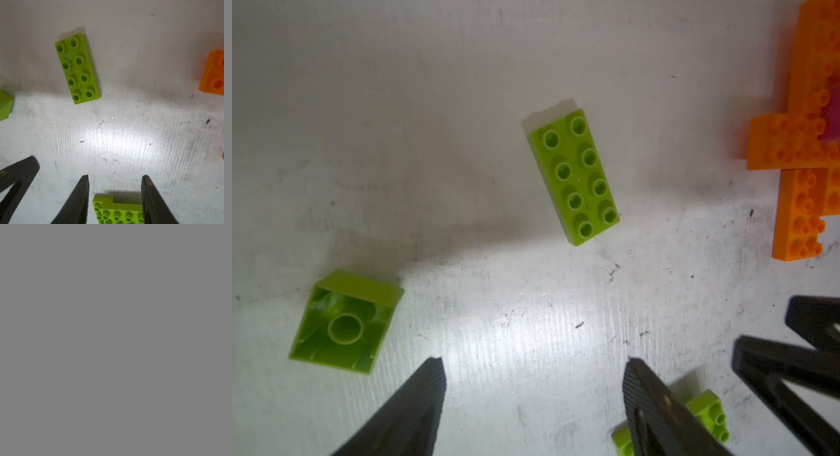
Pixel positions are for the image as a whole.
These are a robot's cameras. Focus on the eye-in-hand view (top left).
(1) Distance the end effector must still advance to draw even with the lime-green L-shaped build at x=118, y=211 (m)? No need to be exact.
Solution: ~0.04 m
